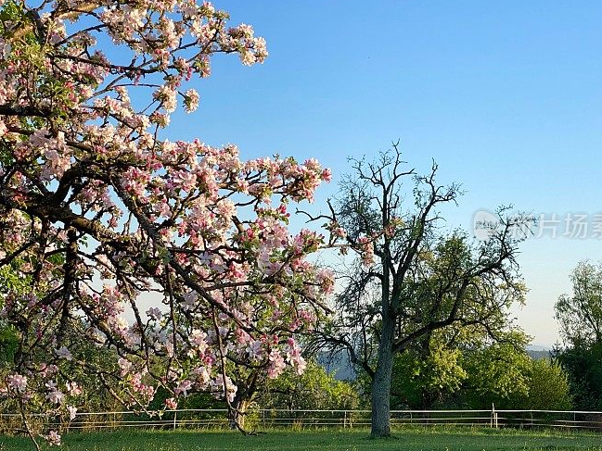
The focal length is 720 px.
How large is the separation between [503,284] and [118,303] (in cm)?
2177

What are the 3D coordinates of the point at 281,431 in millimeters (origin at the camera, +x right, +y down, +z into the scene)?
(-839, 8882, 31281)

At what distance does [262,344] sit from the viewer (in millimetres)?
5332

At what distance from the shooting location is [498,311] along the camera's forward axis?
26.9 m

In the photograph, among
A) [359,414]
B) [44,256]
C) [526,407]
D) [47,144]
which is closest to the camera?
[47,144]

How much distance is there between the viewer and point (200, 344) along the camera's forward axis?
17.8 ft

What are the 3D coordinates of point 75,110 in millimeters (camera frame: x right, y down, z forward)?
(-1551, -791, 5003)

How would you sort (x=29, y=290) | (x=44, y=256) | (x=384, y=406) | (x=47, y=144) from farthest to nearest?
(x=384, y=406) → (x=29, y=290) → (x=44, y=256) → (x=47, y=144)

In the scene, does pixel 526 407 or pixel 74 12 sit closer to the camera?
pixel 74 12

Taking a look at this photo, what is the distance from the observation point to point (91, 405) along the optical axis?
31.3 metres

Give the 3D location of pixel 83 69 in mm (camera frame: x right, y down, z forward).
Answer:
(-1688, -1207, 5629)

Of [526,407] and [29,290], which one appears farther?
[526,407]

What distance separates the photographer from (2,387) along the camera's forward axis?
646 centimetres

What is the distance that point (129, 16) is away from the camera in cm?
523

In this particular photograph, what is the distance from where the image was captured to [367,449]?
66.8 feet

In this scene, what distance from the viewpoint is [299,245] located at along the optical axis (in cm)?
503

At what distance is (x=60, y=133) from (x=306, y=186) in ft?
5.69

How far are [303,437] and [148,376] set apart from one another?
70.5 ft

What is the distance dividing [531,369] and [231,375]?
39678 mm

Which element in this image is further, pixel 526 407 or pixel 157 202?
pixel 526 407

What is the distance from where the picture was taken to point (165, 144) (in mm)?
5212

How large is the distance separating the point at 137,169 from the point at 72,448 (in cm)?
1779

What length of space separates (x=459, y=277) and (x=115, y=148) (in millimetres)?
22320
